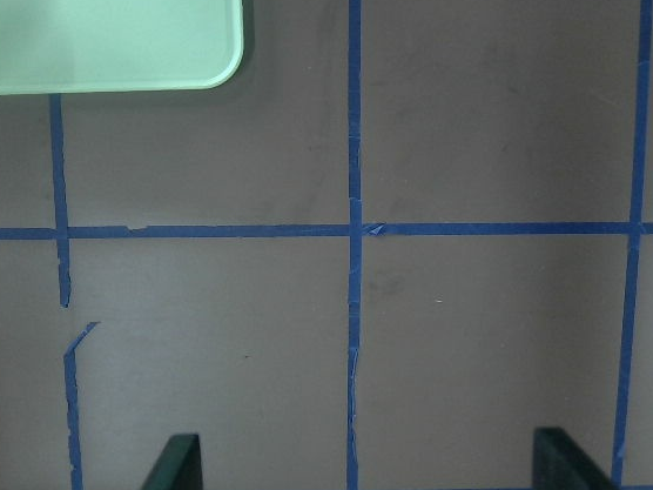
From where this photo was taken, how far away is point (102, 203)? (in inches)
17.7 inches

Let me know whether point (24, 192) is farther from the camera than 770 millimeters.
No

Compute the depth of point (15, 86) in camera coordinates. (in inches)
17.0 inches

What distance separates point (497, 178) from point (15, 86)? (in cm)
39.6 centimeters

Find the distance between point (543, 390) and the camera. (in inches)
18.9 inches

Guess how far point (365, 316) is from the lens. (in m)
0.467 meters

